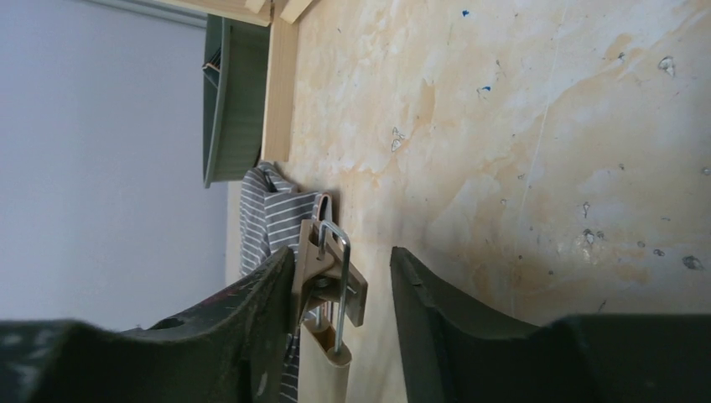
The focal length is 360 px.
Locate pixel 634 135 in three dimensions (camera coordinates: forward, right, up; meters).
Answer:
(0.084, 0.065, 0.016)

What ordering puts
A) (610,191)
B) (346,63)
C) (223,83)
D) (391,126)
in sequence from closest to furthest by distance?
1. (610,191)
2. (391,126)
3. (346,63)
4. (223,83)

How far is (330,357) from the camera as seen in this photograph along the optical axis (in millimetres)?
140

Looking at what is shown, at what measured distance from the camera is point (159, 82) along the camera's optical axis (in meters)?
0.762

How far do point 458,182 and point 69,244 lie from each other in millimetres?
795

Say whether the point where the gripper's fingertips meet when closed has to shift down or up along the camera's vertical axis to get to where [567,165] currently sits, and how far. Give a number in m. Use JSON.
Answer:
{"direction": "up", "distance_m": 0.031}

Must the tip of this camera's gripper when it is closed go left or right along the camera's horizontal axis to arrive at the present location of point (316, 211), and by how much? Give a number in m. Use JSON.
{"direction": "left", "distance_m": 0.022}

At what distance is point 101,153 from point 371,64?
717mm

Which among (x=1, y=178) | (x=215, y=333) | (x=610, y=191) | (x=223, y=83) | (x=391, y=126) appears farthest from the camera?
(x=1, y=178)

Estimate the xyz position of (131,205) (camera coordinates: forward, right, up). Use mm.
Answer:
(724, -452, -3)

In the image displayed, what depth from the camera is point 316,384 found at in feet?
0.496

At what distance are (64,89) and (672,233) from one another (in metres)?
0.905

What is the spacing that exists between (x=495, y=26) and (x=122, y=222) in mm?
789

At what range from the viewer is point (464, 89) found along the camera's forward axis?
0.447 feet

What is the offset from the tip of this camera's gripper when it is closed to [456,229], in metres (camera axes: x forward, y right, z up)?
(-0.012, 0.042, 0.011)

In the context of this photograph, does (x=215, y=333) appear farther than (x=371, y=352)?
No

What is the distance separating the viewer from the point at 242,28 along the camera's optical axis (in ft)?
1.150

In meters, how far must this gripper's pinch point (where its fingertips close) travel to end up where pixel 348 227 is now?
0.074

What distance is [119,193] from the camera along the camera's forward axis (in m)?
0.717

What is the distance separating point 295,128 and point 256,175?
0.066m

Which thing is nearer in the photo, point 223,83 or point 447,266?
point 447,266

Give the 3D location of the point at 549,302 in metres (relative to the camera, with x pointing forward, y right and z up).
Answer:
(0.101, 0.055, -0.028)

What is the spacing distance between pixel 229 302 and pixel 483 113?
102mm

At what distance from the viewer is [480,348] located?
52 mm

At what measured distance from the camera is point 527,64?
11.1cm

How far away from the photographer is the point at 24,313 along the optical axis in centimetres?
64.2

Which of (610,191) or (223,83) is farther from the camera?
(223,83)
